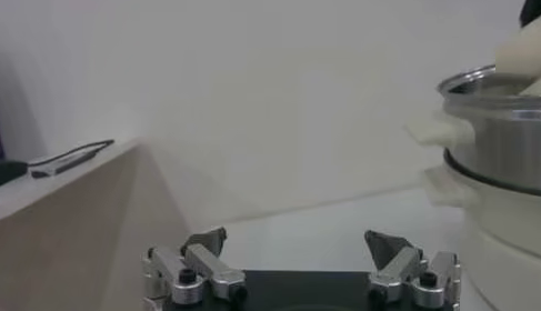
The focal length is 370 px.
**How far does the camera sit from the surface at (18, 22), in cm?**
It's 69.8 centimetres away.

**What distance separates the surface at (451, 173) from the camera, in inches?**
Its depth is about 14.0 inches.

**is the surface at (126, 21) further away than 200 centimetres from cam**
no

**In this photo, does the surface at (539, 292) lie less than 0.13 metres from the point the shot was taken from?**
no

